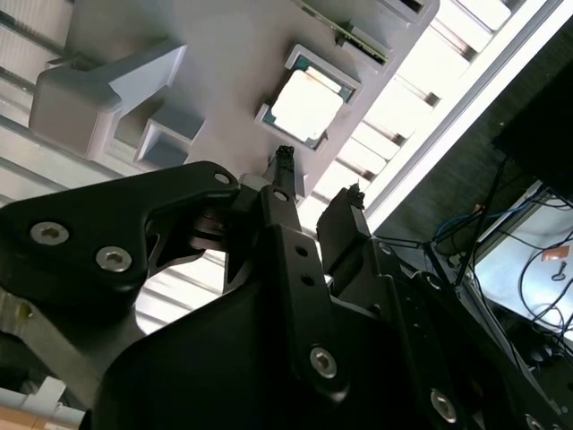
Question: Give me the direct distance from the surface at column 424, row 113 to the surface at column 115, row 324. Measure in cm. Round it. Don't use digits.
Answer: twenty-eight centimetres

Question: is the surface at column 38, row 315 nearer to camera compared to the surface at column 80, row 41
Answer: yep

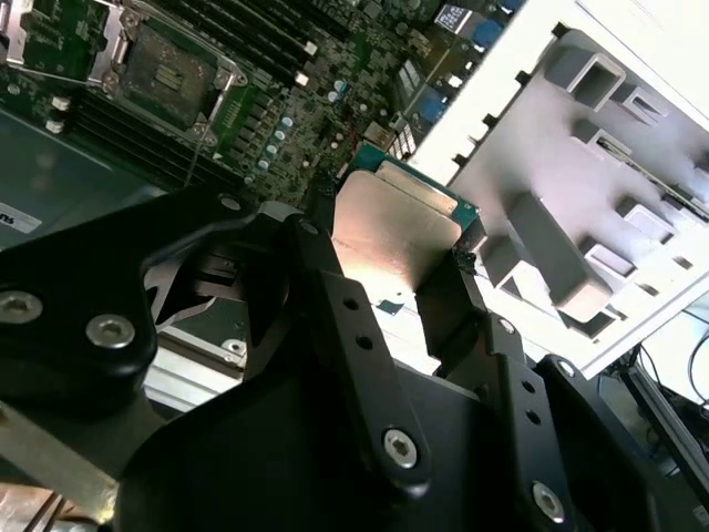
Question: Give me the direct distance from the surface at column 519, row 93 to the surface at column 532, row 85. Measure in cm. Round it. Don't use digits.
Answer: one centimetre

Question: is the surface at column 485, row 276 nearer to camera compared to the surface at column 619, row 511
Answer: nope

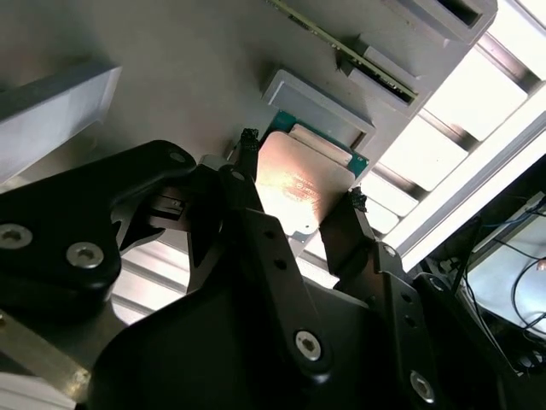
Question: Give me the direct distance from the surface at column 424, row 334 to the surface at column 299, row 17. Measure in cm. Round it. Don't use digits.
Answer: thirteen centimetres

Question: is the surface at column 424, row 334 nearer to camera compared to the surface at column 264, row 110
Answer: yep

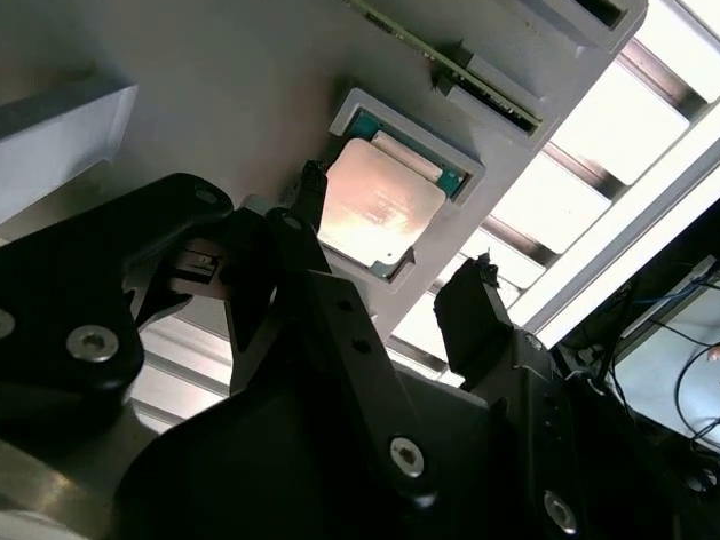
Question: Give me the direct distance from the surface at column 499, row 237 to the surface at column 514, row 23. Measure in cm. Round it. Don't use digits.
Answer: nine centimetres

Question: is the surface at column 514, row 23 nearer to camera compared to the surface at column 353, row 383
Answer: nope

